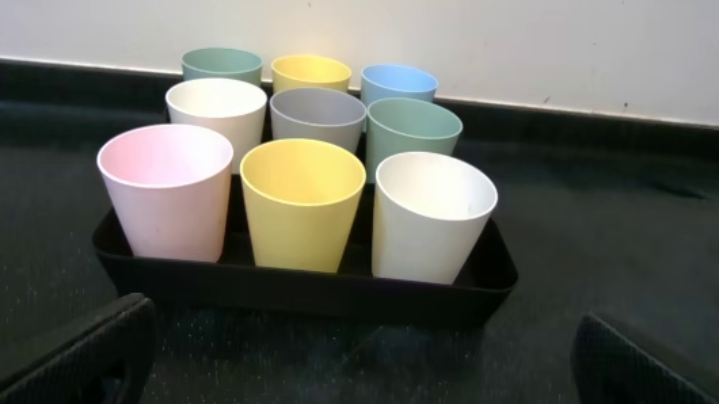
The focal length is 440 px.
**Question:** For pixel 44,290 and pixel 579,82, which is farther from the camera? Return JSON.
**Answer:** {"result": "pixel 579,82"}

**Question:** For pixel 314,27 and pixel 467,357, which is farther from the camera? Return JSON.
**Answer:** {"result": "pixel 314,27"}

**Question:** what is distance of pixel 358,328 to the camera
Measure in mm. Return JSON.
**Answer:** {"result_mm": 277}

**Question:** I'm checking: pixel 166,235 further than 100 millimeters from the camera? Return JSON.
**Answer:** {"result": true}

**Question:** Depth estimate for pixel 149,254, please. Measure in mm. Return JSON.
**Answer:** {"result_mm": 258}

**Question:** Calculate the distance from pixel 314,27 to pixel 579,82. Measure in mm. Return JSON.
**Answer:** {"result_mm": 311}

